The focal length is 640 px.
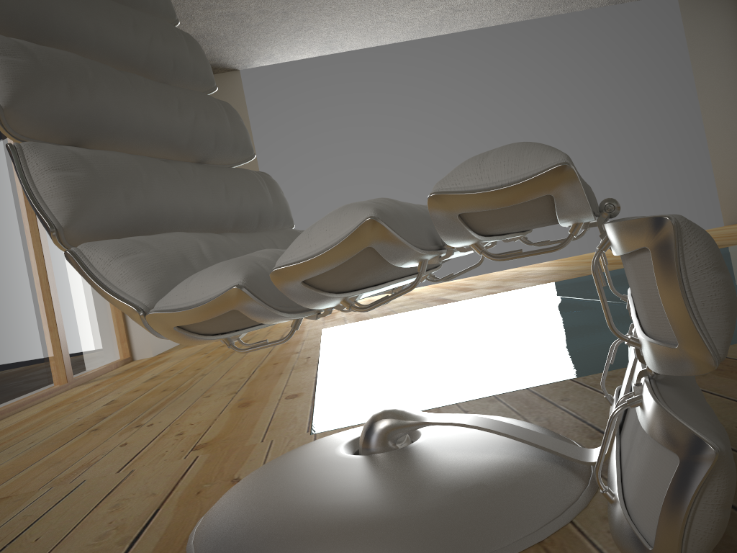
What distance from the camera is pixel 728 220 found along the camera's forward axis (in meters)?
6.57

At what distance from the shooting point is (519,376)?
1410 millimetres

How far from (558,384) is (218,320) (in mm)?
839

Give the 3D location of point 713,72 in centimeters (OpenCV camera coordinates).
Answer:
(357, -191, 660)

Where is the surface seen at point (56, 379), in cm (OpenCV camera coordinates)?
(-148, 58, 303)

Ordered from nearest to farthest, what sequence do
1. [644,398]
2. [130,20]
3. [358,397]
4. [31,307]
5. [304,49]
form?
[644,398]
[130,20]
[358,397]
[31,307]
[304,49]

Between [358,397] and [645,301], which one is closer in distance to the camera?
[645,301]

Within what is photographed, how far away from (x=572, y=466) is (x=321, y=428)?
64 centimetres

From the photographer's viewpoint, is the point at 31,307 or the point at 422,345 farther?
the point at 31,307

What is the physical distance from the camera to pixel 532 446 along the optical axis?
78 centimetres

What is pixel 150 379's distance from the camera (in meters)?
2.84

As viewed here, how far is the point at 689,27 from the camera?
660cm

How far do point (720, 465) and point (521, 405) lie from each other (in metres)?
0.70

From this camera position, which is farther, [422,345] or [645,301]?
[422,345]

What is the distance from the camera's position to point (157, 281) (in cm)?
69

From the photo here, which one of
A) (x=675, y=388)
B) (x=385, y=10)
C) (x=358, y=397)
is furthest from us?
(x=385, y=10)

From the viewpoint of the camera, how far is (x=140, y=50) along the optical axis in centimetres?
104

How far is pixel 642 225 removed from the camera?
497 millimetres

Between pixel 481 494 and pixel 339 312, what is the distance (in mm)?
4174

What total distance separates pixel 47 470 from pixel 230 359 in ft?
5.21

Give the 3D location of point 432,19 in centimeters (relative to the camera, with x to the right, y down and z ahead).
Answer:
(60, -222, 595)

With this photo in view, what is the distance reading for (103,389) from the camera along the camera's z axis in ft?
9.21

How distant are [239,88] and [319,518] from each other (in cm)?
605
